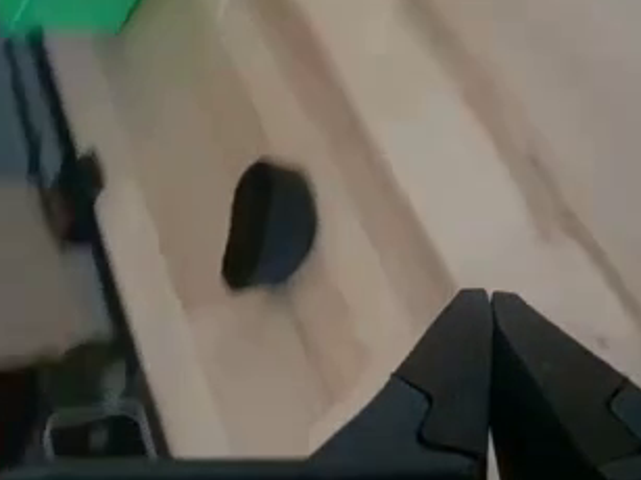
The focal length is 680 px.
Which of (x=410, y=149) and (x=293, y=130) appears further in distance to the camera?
(x=293, y=130)

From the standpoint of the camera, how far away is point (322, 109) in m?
0.272

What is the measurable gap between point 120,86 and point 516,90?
0.847 ft

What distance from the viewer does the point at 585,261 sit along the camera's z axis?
0.187m

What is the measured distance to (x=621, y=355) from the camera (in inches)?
7.04

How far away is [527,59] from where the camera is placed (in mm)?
203

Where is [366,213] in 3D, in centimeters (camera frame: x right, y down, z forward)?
(1.8, -1.0, 25.2)

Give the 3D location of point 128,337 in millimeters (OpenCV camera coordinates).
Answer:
(-98, 50, 376)

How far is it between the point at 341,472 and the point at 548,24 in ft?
0.631

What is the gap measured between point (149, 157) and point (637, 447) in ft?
1.106

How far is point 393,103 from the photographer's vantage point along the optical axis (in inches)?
9.58

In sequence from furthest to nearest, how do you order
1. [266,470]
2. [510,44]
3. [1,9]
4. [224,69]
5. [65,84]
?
1. [65,84]
2. [1,9]
3. [224,69]
4. [510,44]
5. [266,470]

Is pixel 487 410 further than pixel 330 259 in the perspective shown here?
No

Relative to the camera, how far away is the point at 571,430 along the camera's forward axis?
2.45 inches

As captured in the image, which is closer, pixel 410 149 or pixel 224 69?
pixel 410 149

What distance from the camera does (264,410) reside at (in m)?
0.291

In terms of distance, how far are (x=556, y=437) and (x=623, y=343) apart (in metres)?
0.127

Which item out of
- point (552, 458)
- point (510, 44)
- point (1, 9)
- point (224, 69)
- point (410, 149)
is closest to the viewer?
point (552, 458)

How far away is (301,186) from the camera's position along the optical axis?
27.2 cm

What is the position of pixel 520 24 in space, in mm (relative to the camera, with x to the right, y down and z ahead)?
(64, -69, 205)

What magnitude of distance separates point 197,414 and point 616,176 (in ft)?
0.733

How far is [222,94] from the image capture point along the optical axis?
0.323 metres

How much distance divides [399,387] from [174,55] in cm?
31.4
